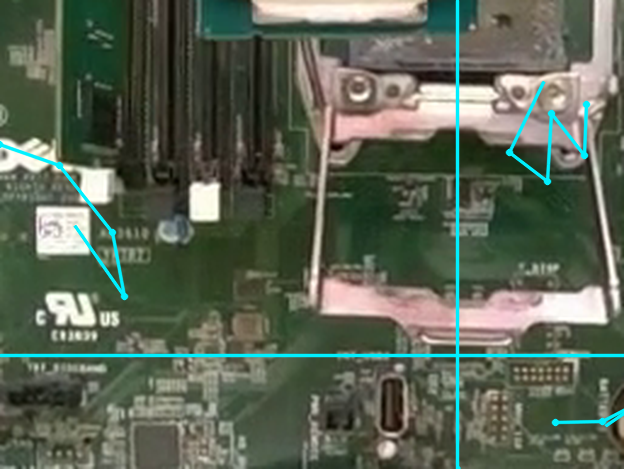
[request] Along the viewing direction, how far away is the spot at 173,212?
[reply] 22.1 cm
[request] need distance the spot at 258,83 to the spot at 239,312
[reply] 5.5 cm
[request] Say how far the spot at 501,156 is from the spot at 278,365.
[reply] 7.4 cm
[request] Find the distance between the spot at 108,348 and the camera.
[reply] 23.9 cm
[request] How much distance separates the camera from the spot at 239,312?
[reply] 23.5 cm
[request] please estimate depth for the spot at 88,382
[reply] 24.0 cm
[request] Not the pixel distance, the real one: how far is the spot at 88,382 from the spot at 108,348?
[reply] 1.0 cm
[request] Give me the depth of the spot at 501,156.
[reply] 23.2 cm
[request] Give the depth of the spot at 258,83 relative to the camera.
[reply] 23.3 cm
